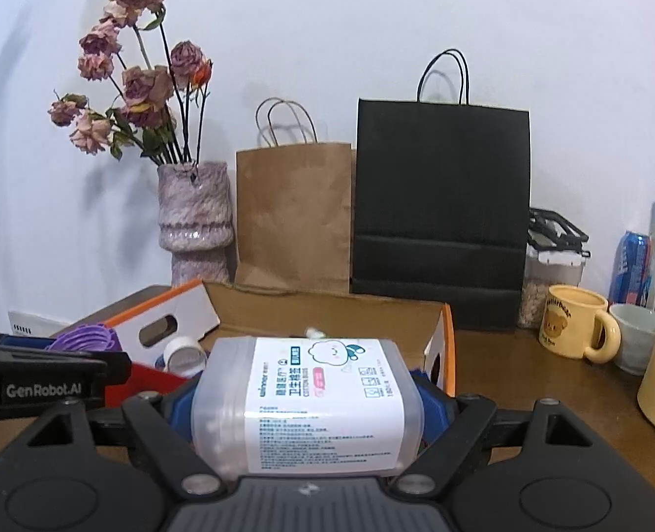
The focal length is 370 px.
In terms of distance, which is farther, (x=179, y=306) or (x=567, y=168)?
(x=567, y=168)

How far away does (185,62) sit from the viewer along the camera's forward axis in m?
0.42

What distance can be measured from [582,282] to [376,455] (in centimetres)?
66.0

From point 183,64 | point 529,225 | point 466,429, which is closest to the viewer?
point 466,429

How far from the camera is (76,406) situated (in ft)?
0.23

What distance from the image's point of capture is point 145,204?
711 millimetres

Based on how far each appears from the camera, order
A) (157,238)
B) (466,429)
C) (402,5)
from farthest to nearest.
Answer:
(157,238) > (402,5) > (466,429)

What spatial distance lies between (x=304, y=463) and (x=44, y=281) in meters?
1.11

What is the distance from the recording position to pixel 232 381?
0.373ft

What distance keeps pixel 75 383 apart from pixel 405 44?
65.1 centimetres

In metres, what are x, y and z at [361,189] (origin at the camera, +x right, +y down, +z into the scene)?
(0.049, -0.109, 0.509)

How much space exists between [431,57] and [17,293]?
1.33 meters

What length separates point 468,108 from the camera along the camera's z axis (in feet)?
1.50

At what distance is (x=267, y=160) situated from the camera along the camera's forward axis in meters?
0.59

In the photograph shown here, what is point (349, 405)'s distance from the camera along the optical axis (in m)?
0.11

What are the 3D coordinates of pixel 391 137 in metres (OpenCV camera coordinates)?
(0.091, -0.182, 0.488)

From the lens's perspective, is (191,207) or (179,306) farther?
(191,207)

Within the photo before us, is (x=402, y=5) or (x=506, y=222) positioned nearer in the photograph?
(x=506, y=222)

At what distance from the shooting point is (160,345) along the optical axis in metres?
0.38

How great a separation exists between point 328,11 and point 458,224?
44.4 cm

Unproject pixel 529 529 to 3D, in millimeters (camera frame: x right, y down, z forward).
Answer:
(32, 39, 38)

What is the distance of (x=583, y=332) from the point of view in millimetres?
391

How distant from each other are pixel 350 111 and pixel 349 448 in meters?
0.58
